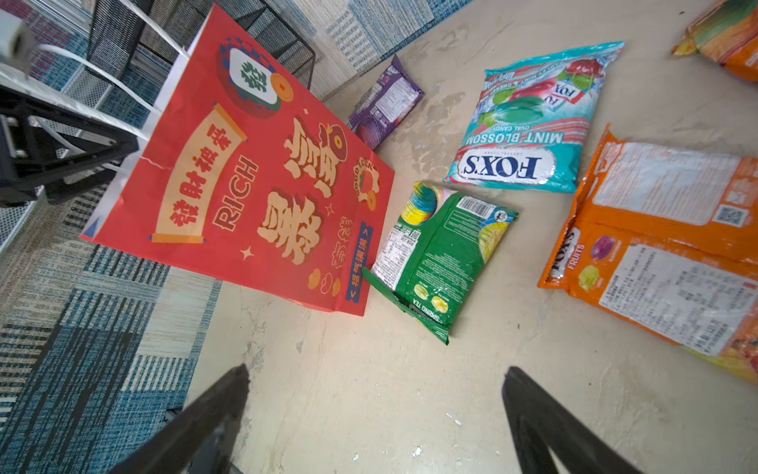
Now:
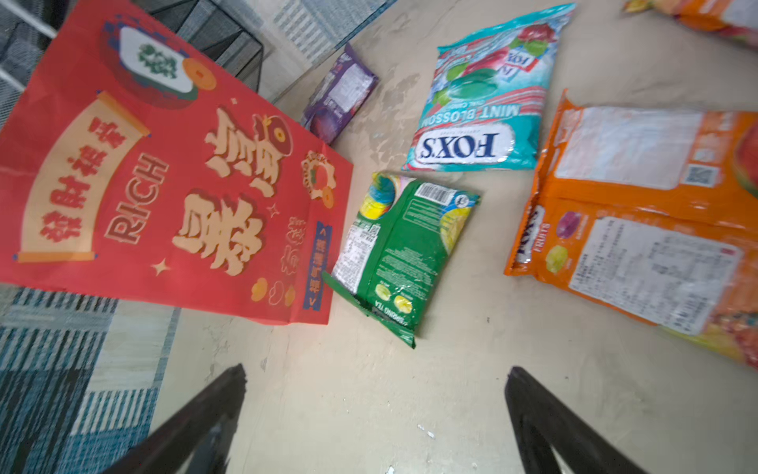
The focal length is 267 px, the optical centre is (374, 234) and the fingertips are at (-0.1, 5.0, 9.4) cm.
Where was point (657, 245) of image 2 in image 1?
[685, 273]
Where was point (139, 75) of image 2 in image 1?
[241, 89]
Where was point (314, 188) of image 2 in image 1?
[361, 191]
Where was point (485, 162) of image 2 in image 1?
[525, 182]
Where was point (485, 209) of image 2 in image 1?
[522, 226]
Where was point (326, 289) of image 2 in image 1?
[364, 284]
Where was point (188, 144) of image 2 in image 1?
[272, 148]
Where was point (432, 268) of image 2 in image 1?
[469, 274]
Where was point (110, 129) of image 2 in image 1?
[221, 134]
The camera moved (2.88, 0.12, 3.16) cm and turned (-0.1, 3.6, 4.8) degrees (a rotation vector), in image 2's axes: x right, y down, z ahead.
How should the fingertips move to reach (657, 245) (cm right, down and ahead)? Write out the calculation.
Same point in image 1: (685, 273)
Lens distortion: small
With the camera's turn undone = (685, 273) rotated by (0.1, -3.6, -4.8) degrees = (650, 246)
Shift in x = 650 − 657 = -7 px, too small to triangulate
Depth by eye ≈ 15.0 cm
Right of the camera = (x − centre x) × depth / focal length = (657 − 374) × 15.0 / 267 = 15.9 cm
Down from the camera = (y − centre y) × depth / focal length = (245 − 234) × 15.0 / 267 = 0.6 cm
Offset = (right, down, depth) − fingertips = (15.9, 0.6, 15.0) − (-0.1, 5.0, 9.4) = (16.0, -4.4, 5.6) cm
Between the fingers? no
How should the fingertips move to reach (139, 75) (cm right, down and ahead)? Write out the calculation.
Same point in image 1: (241, 89)
Lens distortion: small
With the camera's turn undone = (241, 89) rotated by (0.1, -3.6, -4.8) degrees = (207, 96)
Shift in x = 207 − 139 = 68 px
Pixels from centre = 207 − 374 = -167 px
Depth = (focal length × move right − pixels from centre × move ahead) / shift = (267 × 2.88 − (-167) × 3.16) / 68 = (768.96 − (-527.72)) / 68 = 1296.68 / 68 = 19.1 cm
Right of the camera ≈ -16.9 cm
Down from the camera ≈ -10.7 cm
Offset = (right, down, depth) − fingertips = (-16.9, -10.7, 19.1) − (-0.1, 5.0, 9.4) = (-16.8, -15.7, 9.7) cm
Between the fingers? no
